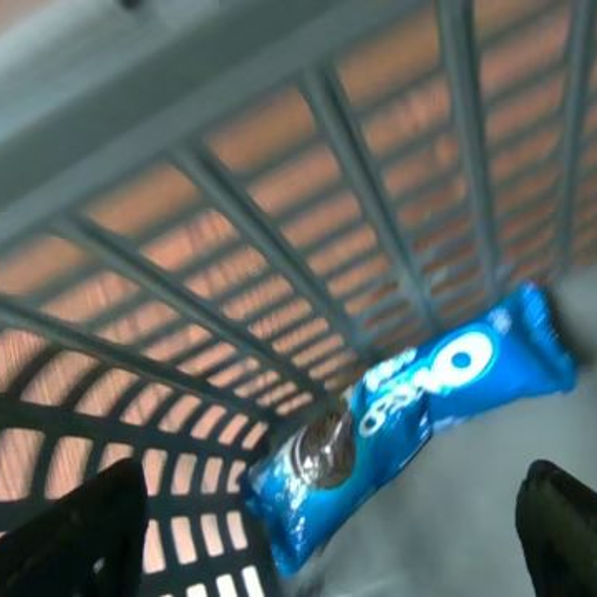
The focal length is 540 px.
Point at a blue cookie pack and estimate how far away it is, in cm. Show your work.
Pixel: (499, 362)
Edge pixels: (260, 518), (551, 326)
Span in the image = √((551 - 260)² + (518 - 326)²) = 349 px
True span ≈ 18.3 cm
Distance = focal length × true span / span in the image = 540 × 18.3 / 349 = 28.3 cm
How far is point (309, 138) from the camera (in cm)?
14.3
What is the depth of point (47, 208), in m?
0.129
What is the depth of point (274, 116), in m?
0.133
